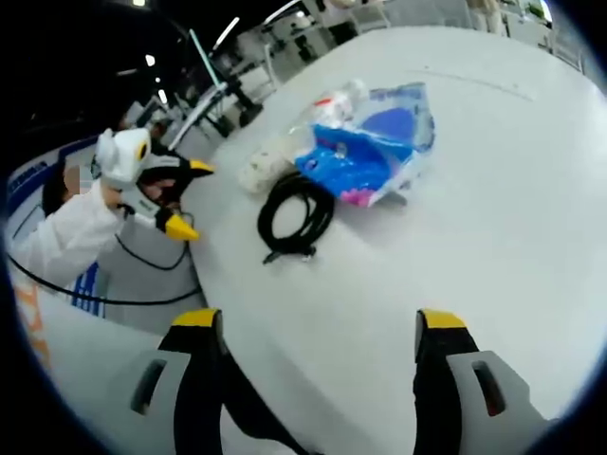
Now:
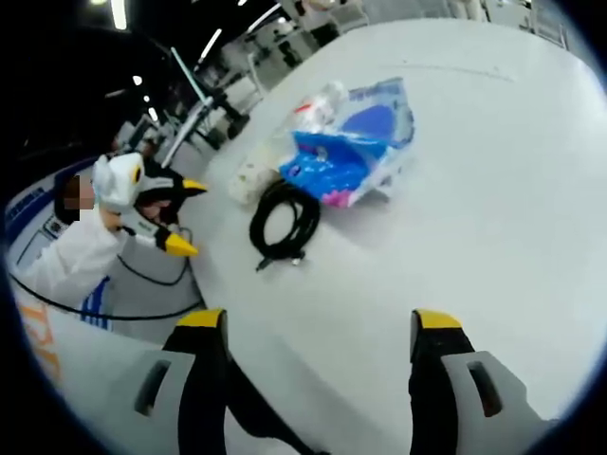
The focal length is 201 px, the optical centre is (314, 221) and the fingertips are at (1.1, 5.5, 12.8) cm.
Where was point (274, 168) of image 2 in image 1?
[290, 159]
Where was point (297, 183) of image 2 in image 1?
[313, 177]
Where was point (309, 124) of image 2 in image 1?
[329, 119]
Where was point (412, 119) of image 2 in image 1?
[432, 126]
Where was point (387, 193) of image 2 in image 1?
[405, 197]
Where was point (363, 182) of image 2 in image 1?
[385, 184]
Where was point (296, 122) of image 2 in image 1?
[314, 116]
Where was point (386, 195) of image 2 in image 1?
[405, 198]
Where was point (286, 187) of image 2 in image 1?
[301, 180]
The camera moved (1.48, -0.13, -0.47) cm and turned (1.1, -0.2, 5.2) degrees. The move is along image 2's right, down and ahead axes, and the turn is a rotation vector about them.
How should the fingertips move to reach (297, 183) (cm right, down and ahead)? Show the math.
In image 1: (313, 177)
Lens distortion: small
Corrected for the turn = (313, 177) rotated by (-1.1, 0.2, -5.2) degrees = (310, 181)
Parallax in x = 310 - 297 = 13 px
Pixels from centre = 310 - 314 = -4 px
Depth = (focal length × move right - pixels from centre × move ahead) / parallax = (201 × 1.48 - (-4) × (-0.47)) / 13 = (297.48 - 1.88) / 13 = 295.6 / 13 = 22.7 cm
Right of the camera = (x - centre x) × depth / focal length = (297 - 314) × 22.7 / 201 = -1.9 cm
Down from the camera = (y - centre y) × depth / focal length = (183 - 221) × 22.7 / 201 = -4.3 cm
From the fingertips = (right, down, depth) - fingertips = (-1.9, -4.3, 22.7) - (1.1, 5.5, 12.8) = (-3.0, -9.8, 9.9) cm
Between the fingers? no
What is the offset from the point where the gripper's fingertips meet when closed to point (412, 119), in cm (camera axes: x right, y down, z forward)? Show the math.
In image 1: (432, 126)
Lens distortion: too large to triangulate
Depth ≈ 20.1 cm
Right of the camera ≈ 11.8 cm
Down from the camera ≈ -12.4 cm
From the fingertips = (right, down, depth) - fingertips = (11.8, -12.4, 20.1) - (1.1, 5.5, 12.8) = (10.7, -17.9, 7.3) cm
Between the fingers? no
